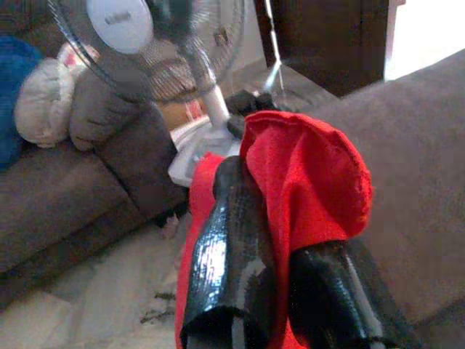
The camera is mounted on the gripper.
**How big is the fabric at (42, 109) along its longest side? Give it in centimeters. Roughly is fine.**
~28 cm

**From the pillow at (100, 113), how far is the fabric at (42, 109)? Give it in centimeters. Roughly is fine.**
~20 cm

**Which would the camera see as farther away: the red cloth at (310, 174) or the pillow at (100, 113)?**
the pillow

